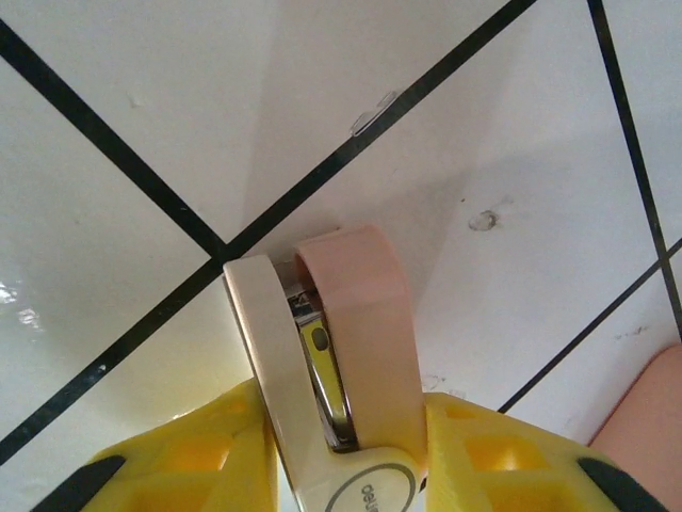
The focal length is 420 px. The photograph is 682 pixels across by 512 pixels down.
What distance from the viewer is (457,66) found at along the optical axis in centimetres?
8.9

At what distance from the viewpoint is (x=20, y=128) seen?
66mm

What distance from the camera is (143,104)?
0.234ft

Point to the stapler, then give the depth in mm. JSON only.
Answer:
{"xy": [357, 320], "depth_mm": 69}

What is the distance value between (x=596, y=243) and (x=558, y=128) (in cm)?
4.0

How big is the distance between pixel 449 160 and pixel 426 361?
0.054 meters

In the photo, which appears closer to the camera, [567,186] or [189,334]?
[189,334]

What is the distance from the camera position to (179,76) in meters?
0.072

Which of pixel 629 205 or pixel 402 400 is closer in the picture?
pixel 402 400

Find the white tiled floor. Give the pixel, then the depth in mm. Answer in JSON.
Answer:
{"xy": [129, 64], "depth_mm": 69}

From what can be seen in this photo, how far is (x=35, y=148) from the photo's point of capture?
0.068 m

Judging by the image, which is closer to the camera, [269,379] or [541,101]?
[269,379]

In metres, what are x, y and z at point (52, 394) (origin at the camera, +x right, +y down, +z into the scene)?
(-0.056, 0.027, 0.082)

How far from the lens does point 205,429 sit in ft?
0.237

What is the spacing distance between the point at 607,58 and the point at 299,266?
0.300 ft

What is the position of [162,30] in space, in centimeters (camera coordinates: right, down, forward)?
(-2.9, -3.7, 6.9)

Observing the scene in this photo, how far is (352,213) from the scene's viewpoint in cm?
9.2

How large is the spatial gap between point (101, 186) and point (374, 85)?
0.055 m

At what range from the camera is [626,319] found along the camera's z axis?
14.3 cm
